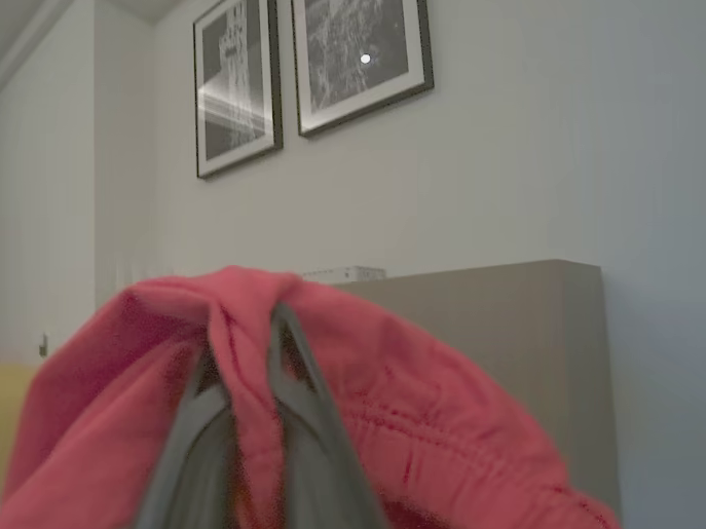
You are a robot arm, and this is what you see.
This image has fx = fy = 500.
From the look of it, the surface at (13, 4) is 2.22 m from the camera.
Ranking the surface at (50, 72) and the surface at (698, 51) by depth, the farther comes out as the surface at (50, 72).
The distance of the surface at (121, 162) from the surface at (50, 72) is about 0.78 m.
